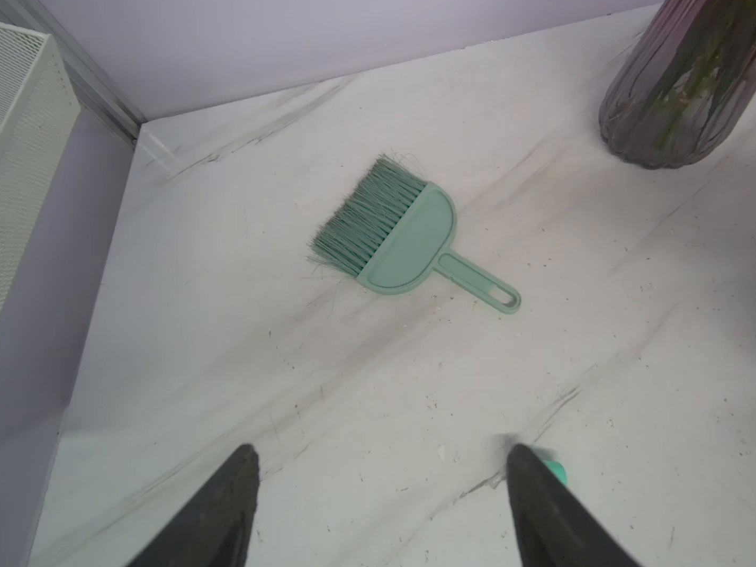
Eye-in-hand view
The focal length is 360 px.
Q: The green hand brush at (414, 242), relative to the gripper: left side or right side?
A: right
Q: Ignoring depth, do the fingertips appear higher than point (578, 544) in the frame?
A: yes
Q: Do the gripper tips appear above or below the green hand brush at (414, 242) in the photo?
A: below
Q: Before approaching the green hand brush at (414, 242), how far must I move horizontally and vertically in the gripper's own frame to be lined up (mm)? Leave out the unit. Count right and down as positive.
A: (26, 48)
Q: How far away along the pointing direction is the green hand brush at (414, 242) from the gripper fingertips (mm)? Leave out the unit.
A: 250
